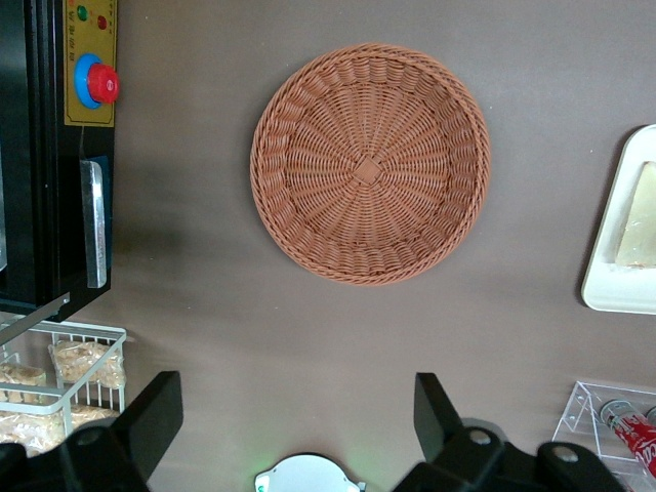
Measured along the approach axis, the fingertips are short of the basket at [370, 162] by 38.5cm.
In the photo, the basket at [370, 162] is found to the right of the gripper.
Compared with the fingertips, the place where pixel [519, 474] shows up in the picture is lower.
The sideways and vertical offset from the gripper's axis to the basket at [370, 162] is 6.7cm right and 10.8cm up.
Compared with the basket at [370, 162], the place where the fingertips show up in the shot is lower.
